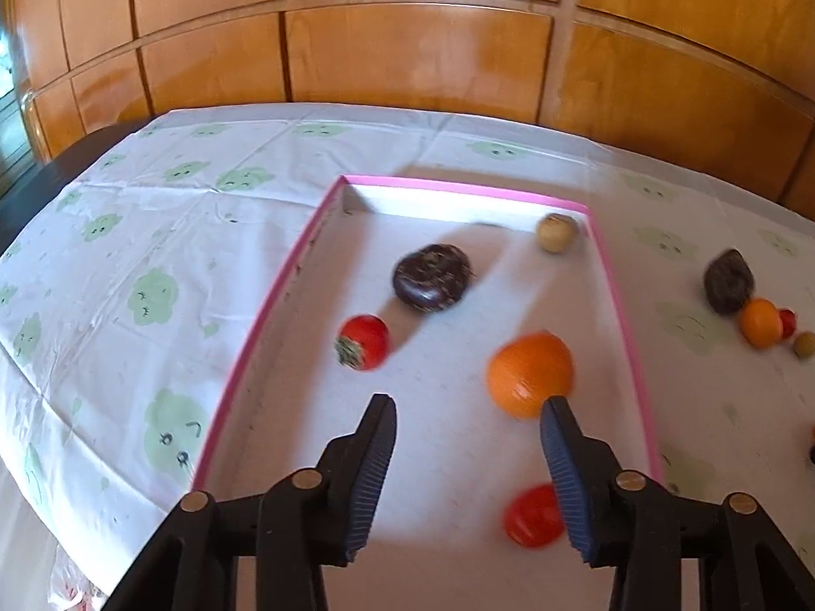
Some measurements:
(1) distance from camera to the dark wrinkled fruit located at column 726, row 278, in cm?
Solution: 24.9 cm
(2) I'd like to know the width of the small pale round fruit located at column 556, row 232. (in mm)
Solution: 28 mm
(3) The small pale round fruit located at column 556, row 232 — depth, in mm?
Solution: 262 mm
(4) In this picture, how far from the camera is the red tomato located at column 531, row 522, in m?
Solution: 0.131 m
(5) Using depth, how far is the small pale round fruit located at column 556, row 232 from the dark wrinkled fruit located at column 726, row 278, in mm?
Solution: 138 mm
